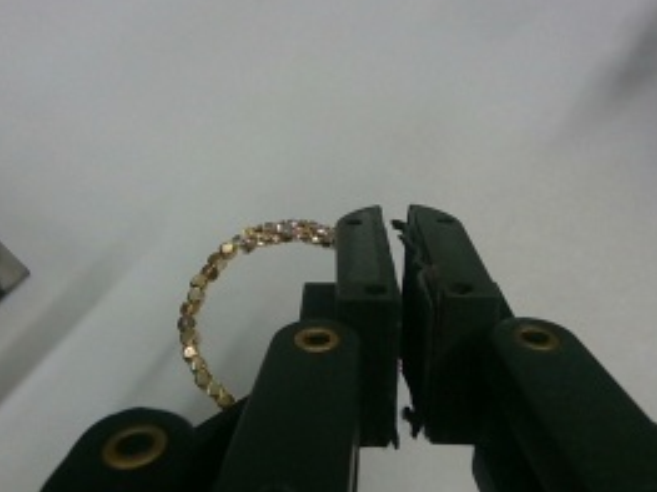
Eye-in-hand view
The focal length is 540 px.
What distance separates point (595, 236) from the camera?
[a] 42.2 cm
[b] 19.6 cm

b

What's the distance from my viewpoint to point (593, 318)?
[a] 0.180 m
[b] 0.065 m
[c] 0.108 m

a

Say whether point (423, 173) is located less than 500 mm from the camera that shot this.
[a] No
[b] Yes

b

